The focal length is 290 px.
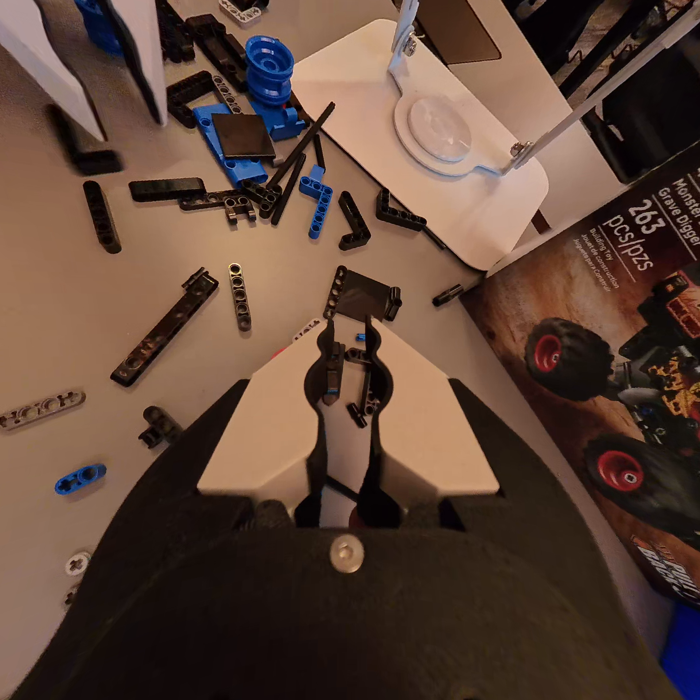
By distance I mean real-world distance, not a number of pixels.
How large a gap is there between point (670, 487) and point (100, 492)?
0.967 feet

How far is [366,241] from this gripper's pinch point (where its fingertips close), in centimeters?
8.3

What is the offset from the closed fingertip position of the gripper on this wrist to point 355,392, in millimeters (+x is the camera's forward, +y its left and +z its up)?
(31, -3, -41)

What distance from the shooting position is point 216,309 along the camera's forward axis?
0.169 metres

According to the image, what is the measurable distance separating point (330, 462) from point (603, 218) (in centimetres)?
17.8

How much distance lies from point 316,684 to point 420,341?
0.185m

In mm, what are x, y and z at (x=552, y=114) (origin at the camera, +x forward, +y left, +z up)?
(333, -229, 267)

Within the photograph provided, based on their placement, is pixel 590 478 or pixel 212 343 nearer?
pixel 212 343

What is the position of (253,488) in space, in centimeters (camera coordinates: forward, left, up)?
(6.3, 2.1, -3.0)

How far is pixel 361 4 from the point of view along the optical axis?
10.81 inches

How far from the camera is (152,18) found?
141mm

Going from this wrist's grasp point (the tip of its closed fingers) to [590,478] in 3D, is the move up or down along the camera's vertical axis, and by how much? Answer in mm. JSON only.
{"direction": "down", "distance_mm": 106}

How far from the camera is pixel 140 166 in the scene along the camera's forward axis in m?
0.175

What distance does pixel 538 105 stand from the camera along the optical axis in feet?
1.076

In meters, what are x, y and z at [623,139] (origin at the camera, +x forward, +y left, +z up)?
(0.925, -0.861, 0.664)

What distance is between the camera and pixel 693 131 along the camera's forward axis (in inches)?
31.34

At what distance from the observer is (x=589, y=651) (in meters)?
0.040

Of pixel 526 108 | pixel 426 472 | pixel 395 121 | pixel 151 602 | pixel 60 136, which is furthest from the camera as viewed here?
pixel 526 108

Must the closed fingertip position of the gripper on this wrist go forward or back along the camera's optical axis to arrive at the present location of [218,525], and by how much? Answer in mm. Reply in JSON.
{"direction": "back", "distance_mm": 96}

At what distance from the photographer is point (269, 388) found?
0.293 ft

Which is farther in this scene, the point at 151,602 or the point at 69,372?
the point at 69,372

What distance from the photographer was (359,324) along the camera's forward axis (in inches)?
7.71

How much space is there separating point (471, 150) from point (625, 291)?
0.198 m

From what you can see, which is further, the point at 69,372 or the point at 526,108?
the point at 526,108

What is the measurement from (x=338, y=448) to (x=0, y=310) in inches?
7.04

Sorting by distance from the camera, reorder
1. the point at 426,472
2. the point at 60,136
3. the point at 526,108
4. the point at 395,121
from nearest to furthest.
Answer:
the point at 426,472
the point at 60,136
the point at 395,121
the point at 526,108

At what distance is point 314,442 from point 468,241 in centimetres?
22.7
